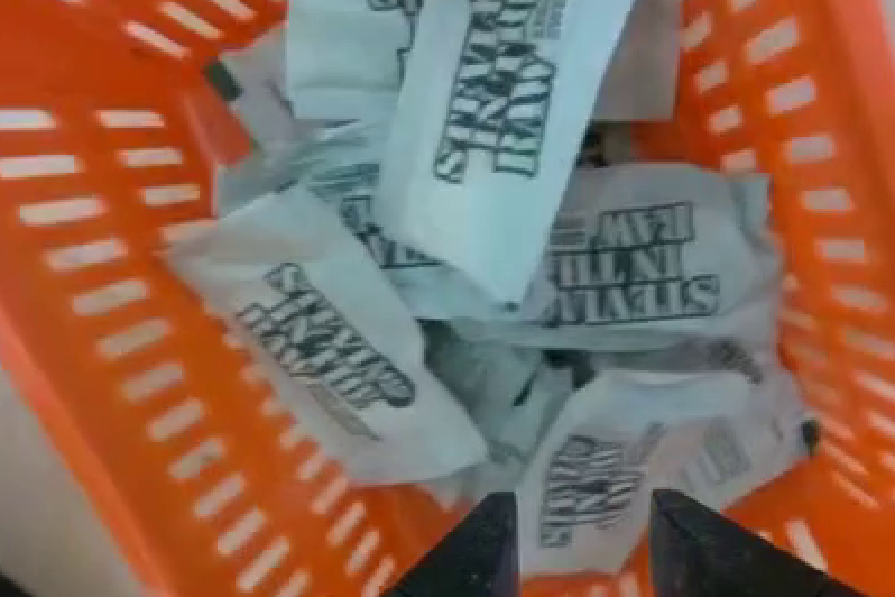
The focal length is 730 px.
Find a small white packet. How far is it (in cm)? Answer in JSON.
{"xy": [283, 274], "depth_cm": 12.3}
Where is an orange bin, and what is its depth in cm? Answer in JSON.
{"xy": [43, 122], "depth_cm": 10.8}
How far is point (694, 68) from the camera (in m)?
0.126
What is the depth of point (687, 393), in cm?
13.1
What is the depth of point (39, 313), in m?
0.099
